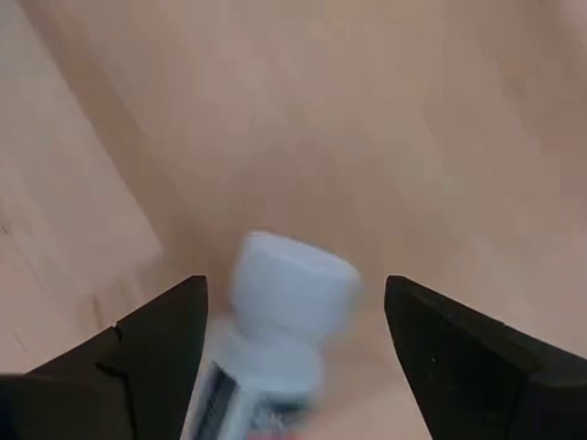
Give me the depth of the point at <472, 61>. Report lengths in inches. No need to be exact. It's 5 inches away.
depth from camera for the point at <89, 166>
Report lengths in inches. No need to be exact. Estimated at 5 inches.
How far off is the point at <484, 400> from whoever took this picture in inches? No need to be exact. The point at <484, 400> sits about 3 inches away.
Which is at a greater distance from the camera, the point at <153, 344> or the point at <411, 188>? That's the point at <411, 188>.
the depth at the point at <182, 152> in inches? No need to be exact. Roughly 5 inches.
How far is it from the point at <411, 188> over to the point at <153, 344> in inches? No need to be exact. About 4 inches, straight-line.
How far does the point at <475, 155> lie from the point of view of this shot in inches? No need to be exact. Depth: 5 inches.
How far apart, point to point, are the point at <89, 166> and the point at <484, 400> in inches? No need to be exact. Roughly 5 inches in a straight line.
